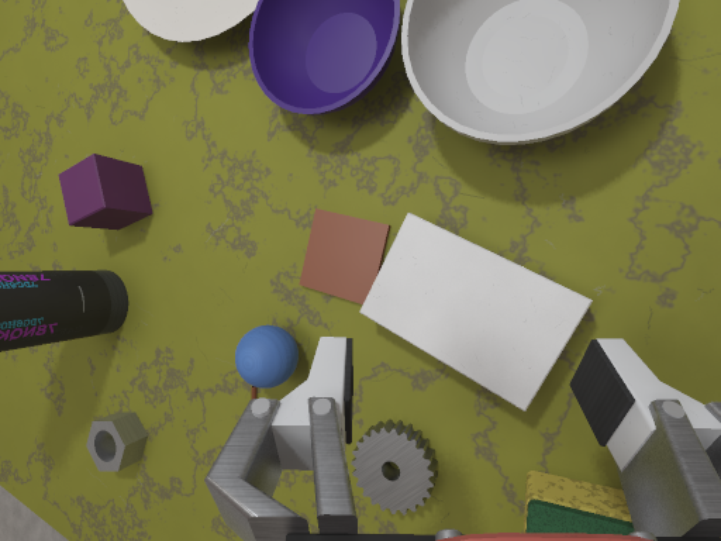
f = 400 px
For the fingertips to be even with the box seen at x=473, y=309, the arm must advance 6.4 cm.
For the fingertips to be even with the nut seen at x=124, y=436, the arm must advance 8.2 cm.
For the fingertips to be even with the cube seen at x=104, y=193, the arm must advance 16.9 cm.
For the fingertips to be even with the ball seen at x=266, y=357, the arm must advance 7.1 cm.
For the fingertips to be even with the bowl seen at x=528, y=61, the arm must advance 14.7 cm.
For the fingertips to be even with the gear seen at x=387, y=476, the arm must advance 2.9 cm.
